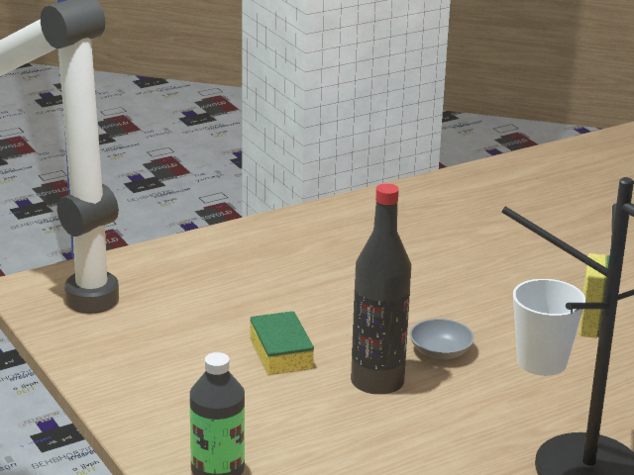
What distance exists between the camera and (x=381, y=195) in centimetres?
201.1

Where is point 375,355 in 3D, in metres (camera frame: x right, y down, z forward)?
(0.081, 0.162, 2.100)

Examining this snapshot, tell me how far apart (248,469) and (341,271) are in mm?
538

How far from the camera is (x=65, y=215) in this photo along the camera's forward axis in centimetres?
224.4

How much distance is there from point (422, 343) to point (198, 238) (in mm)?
472

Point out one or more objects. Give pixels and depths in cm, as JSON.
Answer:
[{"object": "bottle", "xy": [381, 302], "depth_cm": 205.9}]

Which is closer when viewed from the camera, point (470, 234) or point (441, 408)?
point (441, 408)

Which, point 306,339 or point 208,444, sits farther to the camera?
point 306,339

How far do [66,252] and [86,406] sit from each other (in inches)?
71.39

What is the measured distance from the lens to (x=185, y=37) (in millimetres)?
4803

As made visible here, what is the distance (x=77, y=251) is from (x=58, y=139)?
7.369ft

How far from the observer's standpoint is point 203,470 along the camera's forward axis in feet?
6.36

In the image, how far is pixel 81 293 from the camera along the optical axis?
228.6 centimetres

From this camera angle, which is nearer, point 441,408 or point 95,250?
point 441,408

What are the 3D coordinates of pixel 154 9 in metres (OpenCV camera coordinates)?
(-0.508, -0.712, 4.784)

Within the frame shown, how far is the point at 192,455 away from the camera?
1947 mm

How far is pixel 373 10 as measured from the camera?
2975 mm

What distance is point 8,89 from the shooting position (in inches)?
188.08
